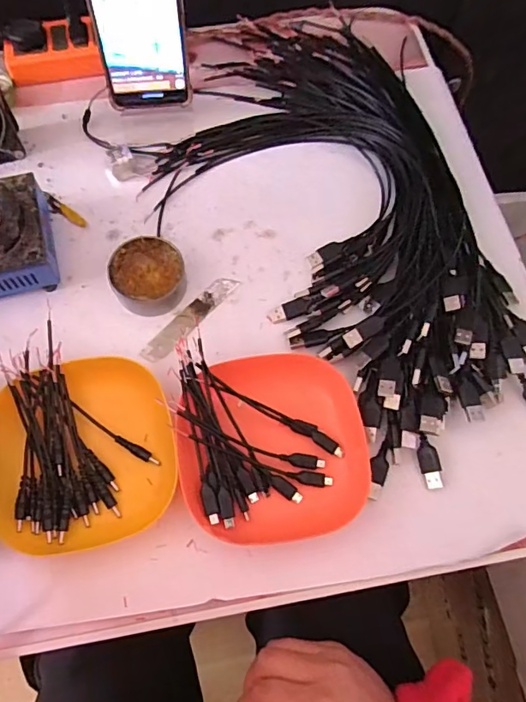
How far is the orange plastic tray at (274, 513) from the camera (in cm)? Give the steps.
Endpoints: (175, 448), (369, 448)
Actual size ≈ 14.9 cm
Apparent size = 369 - 175 = 194 px
Focal length ≈ 490 px
Depth = focal length * actual size / apparent size = 490 * 14.9 / 194 = 37.6 cm
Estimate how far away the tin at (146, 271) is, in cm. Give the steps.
Endpoints: (146, 236), (146, 316)
Actual size ≈ 6.9 cm
Apparent size = 316 - 236 = 80 px
Depth = focal length * actual size / apparent size = 490 * 6.9 / 80 = 42.3 cm
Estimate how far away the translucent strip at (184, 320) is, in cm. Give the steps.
Endpoints: (147, 361), (230, 279)
Actual size ≈ 10.3 cm
Apparent size = sqrt((230 - 147)^2 + (361 - 279)^2) = 117 px
Depth = focal length * actual size / apparent size = 490 * 10.3 / 117 = 43.1 cm
